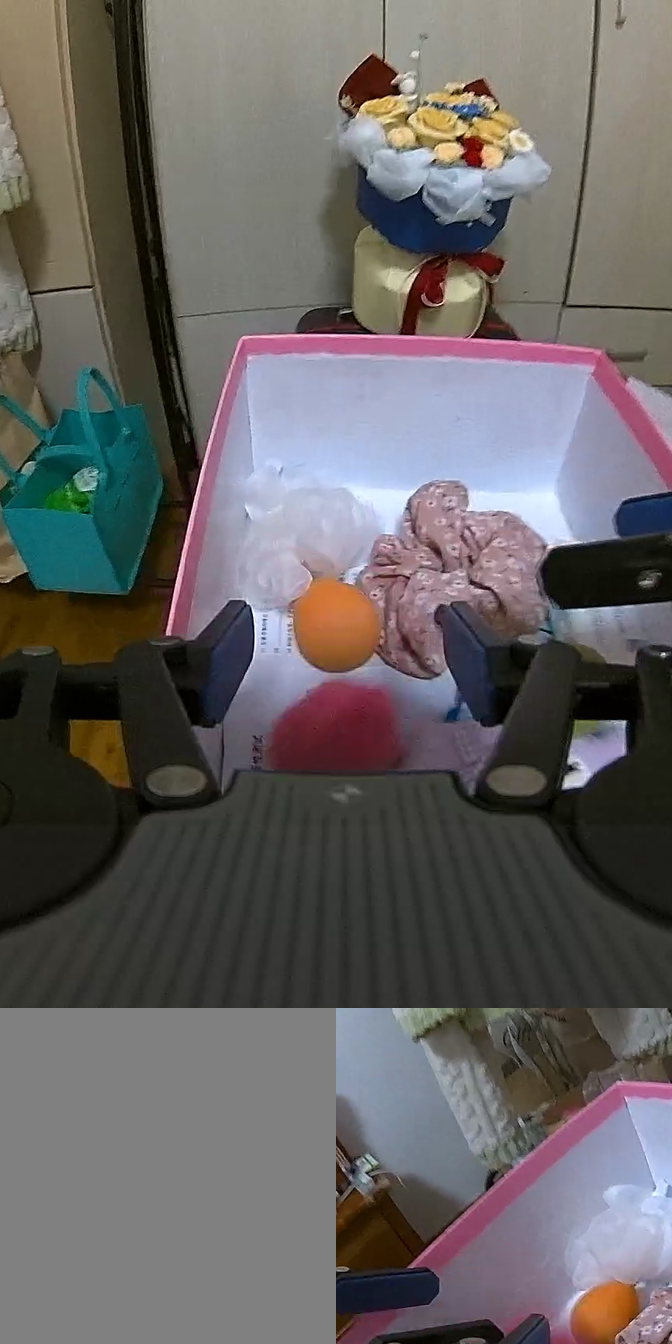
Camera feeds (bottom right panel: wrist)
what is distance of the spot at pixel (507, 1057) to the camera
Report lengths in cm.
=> 146.6 cm
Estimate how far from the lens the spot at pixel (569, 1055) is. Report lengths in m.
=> 1.423 m
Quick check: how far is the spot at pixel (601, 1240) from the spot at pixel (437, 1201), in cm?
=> 137.6 cm
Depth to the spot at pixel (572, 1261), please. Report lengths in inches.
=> 12.2 in
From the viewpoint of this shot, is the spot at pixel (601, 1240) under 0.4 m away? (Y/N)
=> Y
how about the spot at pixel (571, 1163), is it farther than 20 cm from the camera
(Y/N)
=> Y
